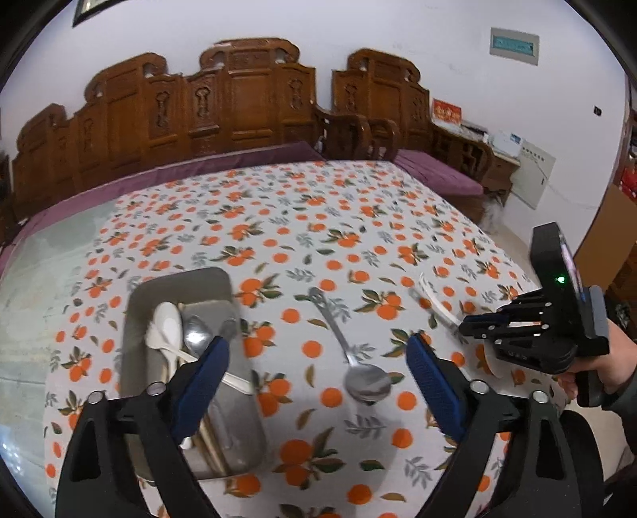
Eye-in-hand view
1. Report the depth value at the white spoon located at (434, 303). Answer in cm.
29.5 centimeters
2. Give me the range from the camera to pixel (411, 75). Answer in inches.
44.1 inches
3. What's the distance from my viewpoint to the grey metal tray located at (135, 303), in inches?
8.5 inches
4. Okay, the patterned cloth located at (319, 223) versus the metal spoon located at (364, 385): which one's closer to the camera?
The metal spoon
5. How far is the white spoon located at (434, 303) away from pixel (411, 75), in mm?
1606 millimeters
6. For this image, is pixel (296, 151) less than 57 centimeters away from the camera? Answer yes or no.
No
